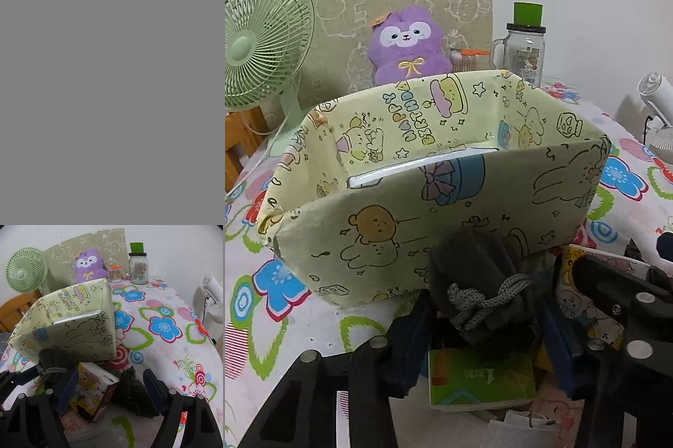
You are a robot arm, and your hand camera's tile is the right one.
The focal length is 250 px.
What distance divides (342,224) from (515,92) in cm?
18.3

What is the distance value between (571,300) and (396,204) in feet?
0.317

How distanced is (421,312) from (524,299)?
0.045 metres

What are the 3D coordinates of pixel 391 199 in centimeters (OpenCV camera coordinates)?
(-2.3, -1.0, 9.9)

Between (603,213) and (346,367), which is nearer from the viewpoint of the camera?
(346,367)

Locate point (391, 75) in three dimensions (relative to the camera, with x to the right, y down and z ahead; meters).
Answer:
(-0.104, -0.247, 0.352)

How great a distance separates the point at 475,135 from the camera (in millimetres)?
246

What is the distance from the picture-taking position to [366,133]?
0.703 feet

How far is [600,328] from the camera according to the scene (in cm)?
10.4

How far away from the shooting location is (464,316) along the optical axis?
0.098 m

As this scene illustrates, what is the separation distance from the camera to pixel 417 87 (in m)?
0.200

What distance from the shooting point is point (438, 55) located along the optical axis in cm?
35.9

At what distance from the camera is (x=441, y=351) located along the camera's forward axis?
0.111 metres

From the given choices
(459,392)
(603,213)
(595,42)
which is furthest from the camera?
(595,42)

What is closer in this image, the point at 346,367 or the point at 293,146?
the point at 346,367

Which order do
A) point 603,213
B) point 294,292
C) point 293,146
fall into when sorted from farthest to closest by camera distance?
point 603,213 > point 294,292 > point 293,146

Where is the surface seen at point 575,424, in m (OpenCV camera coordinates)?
(0.067, 0.115, 0.090)

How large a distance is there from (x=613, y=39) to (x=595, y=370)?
0.764 metres

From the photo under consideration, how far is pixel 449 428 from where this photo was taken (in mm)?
107

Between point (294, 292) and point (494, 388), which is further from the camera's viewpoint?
point (294, 292)

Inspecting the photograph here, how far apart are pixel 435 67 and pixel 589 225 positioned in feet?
1.157

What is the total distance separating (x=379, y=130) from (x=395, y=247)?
0.143 meters

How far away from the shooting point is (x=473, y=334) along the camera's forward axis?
99 mm
